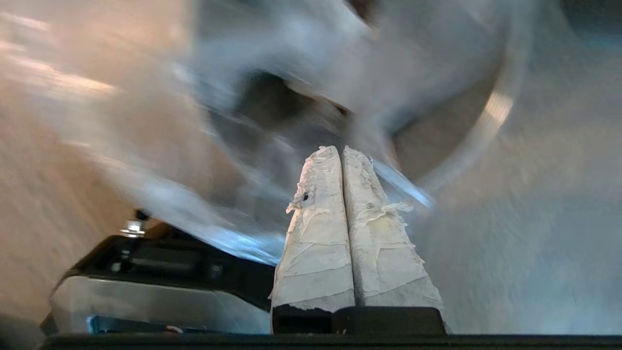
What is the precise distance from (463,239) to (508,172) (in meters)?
0.171

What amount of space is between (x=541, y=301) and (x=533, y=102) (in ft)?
1.640

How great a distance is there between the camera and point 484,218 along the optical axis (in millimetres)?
591

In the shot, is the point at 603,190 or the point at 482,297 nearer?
the point at 603,190

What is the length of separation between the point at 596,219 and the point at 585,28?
35.1 cm

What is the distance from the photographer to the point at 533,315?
731 millimetres

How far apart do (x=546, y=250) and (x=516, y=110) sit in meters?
0.330

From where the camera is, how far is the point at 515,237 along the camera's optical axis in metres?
0.609

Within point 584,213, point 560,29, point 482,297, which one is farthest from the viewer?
point 482,297

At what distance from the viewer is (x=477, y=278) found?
69.0 cm

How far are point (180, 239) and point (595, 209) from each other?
707 millimetres

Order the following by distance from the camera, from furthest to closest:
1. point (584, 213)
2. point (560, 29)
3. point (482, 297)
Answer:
point (482, 297), point (584, 213), point (560, 29)

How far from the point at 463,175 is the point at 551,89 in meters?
0.174

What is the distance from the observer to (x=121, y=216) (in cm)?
68.4

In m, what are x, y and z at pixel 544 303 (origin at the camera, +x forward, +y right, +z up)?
(0.703, 0.523, -0.283)

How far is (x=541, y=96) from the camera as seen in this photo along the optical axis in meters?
0.450

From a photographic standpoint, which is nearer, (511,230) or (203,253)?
(203,253)

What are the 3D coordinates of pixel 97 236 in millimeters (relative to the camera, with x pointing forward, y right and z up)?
(724, -499, -135)

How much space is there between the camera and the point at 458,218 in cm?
59.8

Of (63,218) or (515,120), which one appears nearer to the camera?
(515,120)

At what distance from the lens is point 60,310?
0.467 m

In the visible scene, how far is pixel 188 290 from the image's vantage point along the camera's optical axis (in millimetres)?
415

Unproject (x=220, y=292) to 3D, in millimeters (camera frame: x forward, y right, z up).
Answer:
(411, -121, -151)
